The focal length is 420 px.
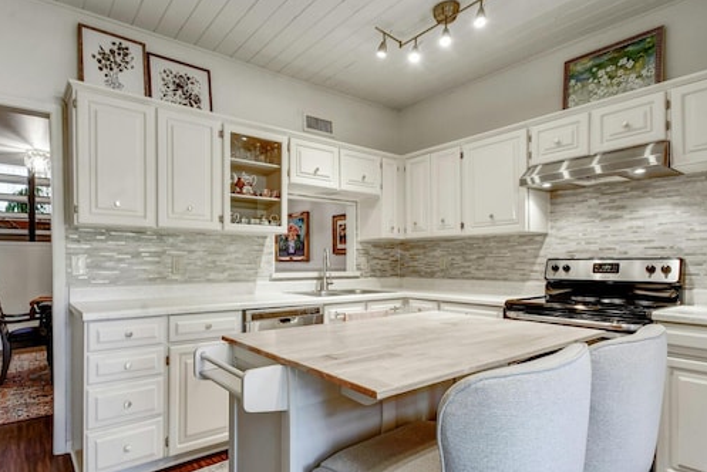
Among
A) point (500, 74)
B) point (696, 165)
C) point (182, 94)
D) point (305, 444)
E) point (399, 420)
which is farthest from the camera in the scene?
point (500, 74)

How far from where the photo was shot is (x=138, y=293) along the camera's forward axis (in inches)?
106

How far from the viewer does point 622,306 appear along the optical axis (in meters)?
2.48

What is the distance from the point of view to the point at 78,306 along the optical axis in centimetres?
222

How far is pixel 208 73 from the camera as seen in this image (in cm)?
310

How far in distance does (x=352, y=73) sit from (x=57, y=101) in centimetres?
216

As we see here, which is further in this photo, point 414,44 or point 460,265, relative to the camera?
point 460,265

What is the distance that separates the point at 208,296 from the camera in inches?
117

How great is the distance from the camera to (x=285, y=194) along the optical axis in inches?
124

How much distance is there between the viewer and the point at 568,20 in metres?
2.91

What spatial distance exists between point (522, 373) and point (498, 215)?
2583 millimetres

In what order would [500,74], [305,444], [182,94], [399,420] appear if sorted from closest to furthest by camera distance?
[305,444] → [399,420] → [182,94] → [500,74]

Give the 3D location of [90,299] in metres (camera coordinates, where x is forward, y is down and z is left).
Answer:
(2.50, 0.39, 1.64)

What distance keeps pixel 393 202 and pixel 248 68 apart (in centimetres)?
167

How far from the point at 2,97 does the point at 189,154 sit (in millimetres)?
1049

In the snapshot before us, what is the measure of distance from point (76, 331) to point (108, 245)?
0.59 m

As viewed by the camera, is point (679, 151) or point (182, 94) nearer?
point (679, 151)

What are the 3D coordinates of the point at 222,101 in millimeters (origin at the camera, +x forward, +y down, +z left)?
(3197, -1022, 1008)

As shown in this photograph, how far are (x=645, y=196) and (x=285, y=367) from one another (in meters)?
2.70

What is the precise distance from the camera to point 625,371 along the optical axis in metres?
1.15

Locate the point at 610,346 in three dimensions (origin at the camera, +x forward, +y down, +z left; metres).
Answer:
(1.14, 0.29, -0.67)

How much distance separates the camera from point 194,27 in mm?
2809

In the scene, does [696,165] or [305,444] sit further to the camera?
[696,165]
